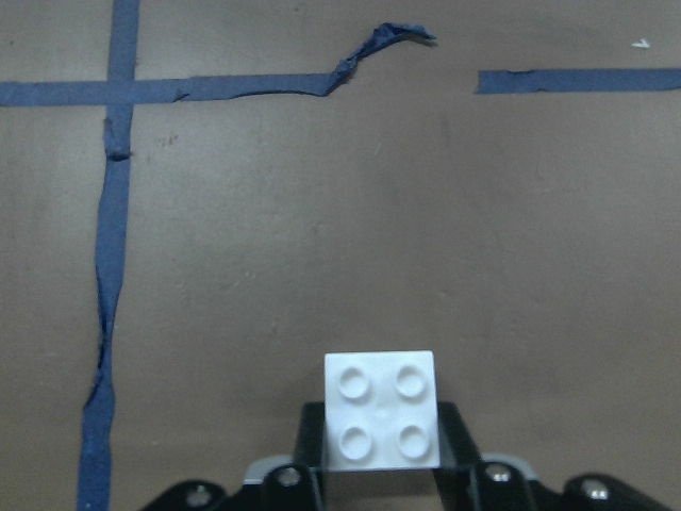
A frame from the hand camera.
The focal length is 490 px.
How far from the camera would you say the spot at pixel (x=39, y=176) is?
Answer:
0.177 m.
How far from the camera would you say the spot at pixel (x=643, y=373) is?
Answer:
0.167 m.
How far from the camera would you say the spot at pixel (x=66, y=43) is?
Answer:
0.191 m.
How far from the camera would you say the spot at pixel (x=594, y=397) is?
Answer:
0.164 m.
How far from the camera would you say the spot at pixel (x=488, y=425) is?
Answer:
0.161 m.
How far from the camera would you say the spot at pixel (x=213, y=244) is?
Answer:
0.173 m.
